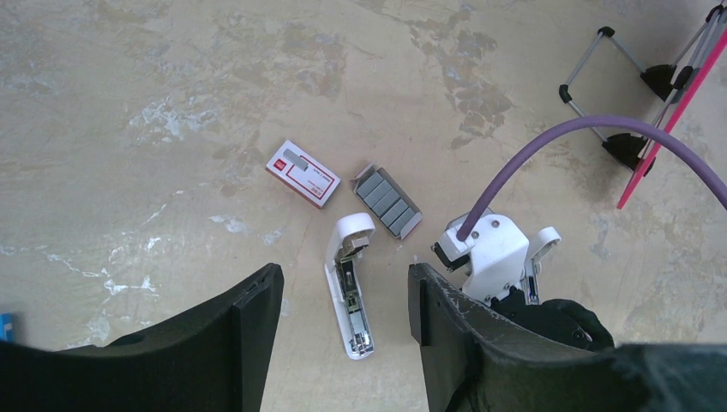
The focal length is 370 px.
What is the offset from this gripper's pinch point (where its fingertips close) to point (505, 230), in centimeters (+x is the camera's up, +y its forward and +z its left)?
(1.0, 11.9, -10.7)

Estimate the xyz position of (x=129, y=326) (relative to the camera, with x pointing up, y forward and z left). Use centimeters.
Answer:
(-10.3, 32.2, 21.1)

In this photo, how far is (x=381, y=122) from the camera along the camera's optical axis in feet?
1.39

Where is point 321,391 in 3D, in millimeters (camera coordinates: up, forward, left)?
(-180, 362, 47)

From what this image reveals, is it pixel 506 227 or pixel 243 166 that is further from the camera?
pixel 243 166

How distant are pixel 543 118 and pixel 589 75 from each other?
11.9 centimetres

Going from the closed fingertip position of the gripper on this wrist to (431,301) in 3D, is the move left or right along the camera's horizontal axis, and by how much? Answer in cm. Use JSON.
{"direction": "right", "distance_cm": 2.7}

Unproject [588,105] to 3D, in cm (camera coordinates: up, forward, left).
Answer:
(15.0, 52.5, -31.5)

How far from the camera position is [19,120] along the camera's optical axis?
320 millimetres

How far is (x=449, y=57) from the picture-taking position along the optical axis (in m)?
0.47

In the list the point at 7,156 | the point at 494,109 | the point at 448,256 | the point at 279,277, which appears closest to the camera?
the point at 279,277

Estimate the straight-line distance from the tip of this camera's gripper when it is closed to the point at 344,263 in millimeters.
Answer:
198

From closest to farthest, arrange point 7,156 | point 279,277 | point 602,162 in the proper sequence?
1. point 279,277
2. point 7,156
3. point 602,162

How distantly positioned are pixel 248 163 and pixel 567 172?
0.41 m

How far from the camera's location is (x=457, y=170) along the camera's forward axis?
444 mm

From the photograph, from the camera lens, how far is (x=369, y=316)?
38.7 cm

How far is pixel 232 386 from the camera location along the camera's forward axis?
0.298 feet

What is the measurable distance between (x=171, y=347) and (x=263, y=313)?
0.05 meters

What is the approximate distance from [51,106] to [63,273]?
150 mm

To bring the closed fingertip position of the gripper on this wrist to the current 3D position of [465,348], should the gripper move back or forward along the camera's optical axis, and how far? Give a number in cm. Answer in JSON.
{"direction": "back", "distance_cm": 7.3}

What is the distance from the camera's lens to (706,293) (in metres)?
0.54

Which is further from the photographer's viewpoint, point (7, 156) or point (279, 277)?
point (7, 156)

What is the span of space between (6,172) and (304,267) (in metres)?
0.27

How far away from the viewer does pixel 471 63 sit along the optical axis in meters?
0.47

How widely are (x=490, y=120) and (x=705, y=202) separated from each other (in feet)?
1.30

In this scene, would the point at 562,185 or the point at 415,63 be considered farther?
the point at 562,185

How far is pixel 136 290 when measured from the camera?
327 mm
